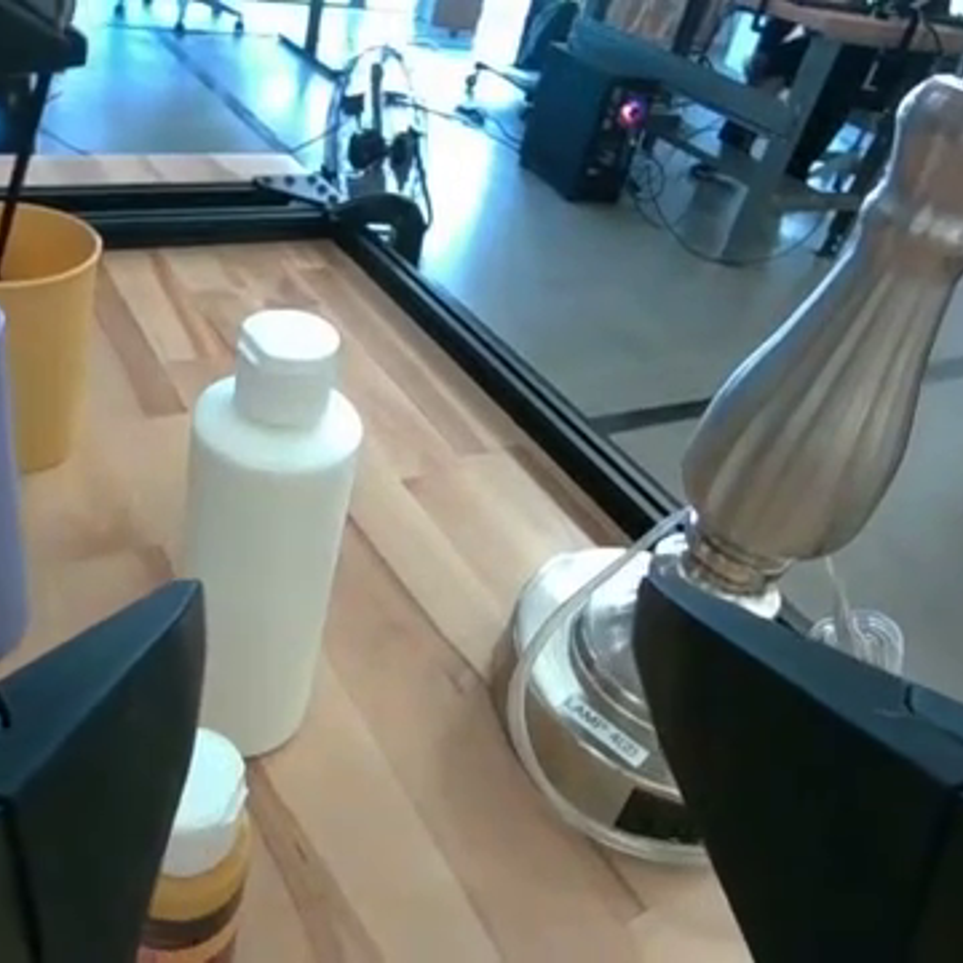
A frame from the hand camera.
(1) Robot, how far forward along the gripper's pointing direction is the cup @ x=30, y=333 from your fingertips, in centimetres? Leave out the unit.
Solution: 26.7
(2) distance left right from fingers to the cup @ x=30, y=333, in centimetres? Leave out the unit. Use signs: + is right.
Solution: -14.9
